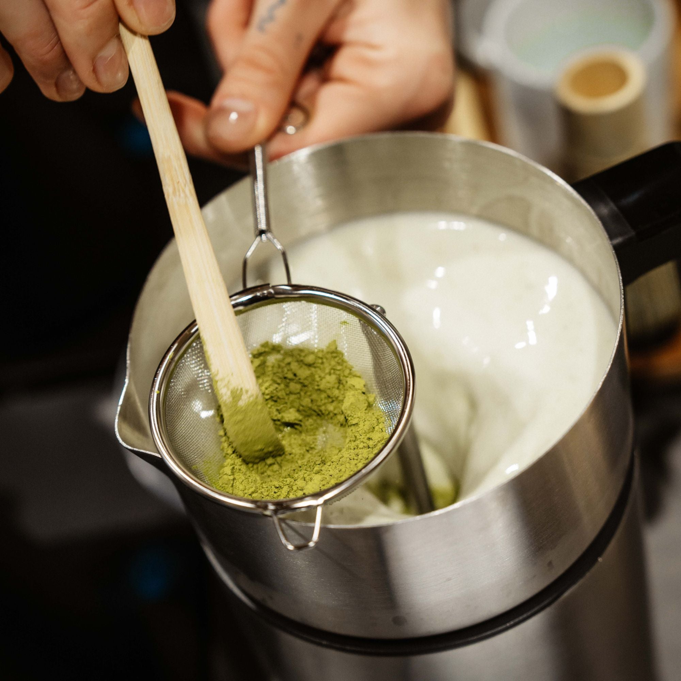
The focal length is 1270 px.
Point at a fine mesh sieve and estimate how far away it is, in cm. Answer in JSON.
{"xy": [286, 329], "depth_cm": 38.3}
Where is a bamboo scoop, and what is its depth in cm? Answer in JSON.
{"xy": [202, 269], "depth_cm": 34.2}
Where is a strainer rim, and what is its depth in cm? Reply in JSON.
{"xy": [259, 300], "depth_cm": 37.3}
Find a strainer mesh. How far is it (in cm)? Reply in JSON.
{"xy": [285, 332], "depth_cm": 38.3}
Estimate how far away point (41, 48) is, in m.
0.385
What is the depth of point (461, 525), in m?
0.306
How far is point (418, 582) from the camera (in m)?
0.319
